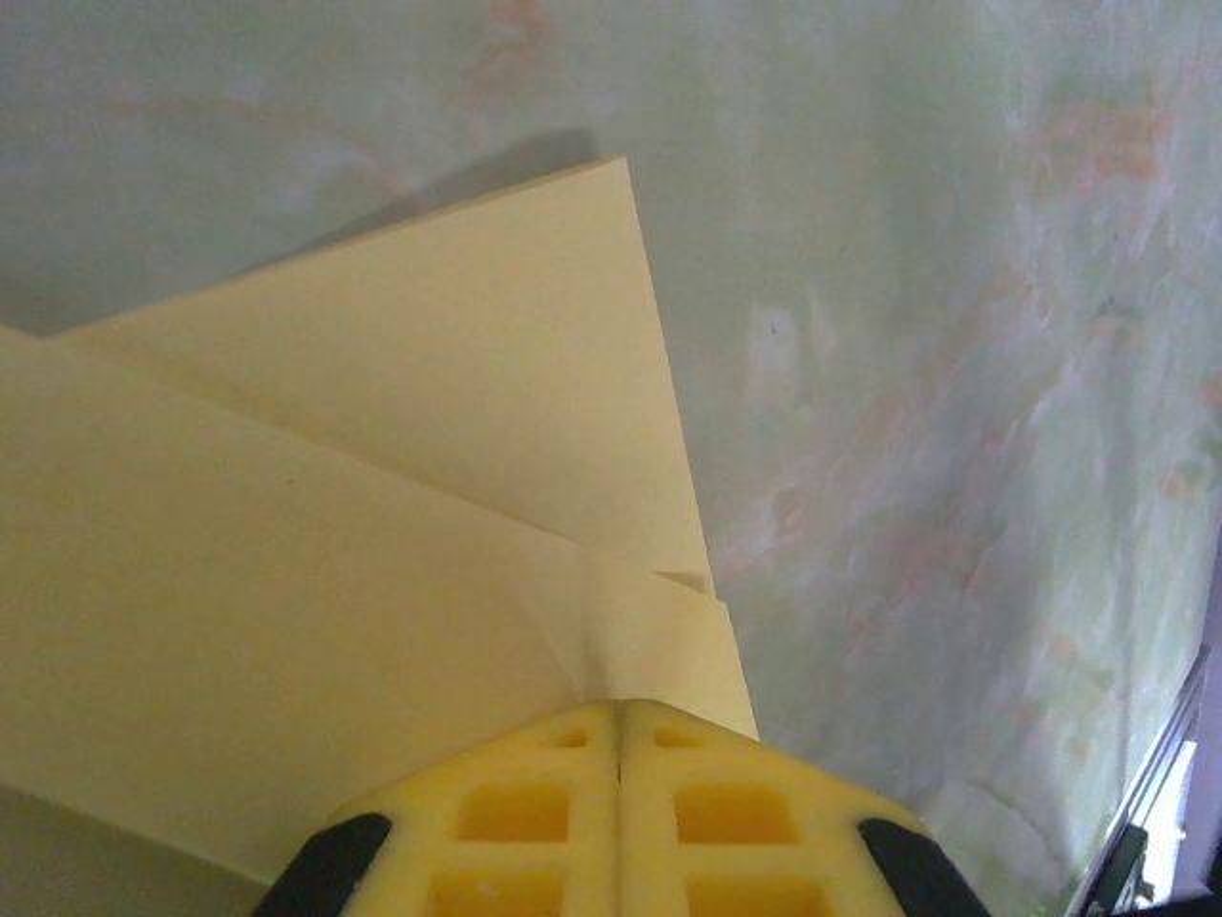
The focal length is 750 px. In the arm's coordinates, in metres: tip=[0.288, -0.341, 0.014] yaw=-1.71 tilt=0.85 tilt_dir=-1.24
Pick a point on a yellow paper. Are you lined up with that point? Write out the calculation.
Yellow paper: at (256, 625)
Going straight down, the gripper lands at: (619, 692)
Offset right in the image: about -0.043 m
Offset up in the image: about 0.021 m
Image right, in the arm's axes = (cos(yaw), sin(yaw)) = (cos(-1.71), sin(-1.71)) = (-0.139, -0.990)
Image up, in the arm's axes = (-sin(yaw), cos(yaw)) = (0.990, -0.139)
Move = offset right * image right + offset up * image up = -0.043 * (-0.139, -0.990) + 0.021 * (0.990, -0.139) = (0.027, 0.040) m
New position = tip + move = (0.288, -0.341) + (0.027, 0.040) = (0.315, -0.301) m
Distance to move = sqrt(0.027^2 + 0.040^2) = 0.048 m
Lined up (within 0.02 m)? 0.048 >= 0.02, so no
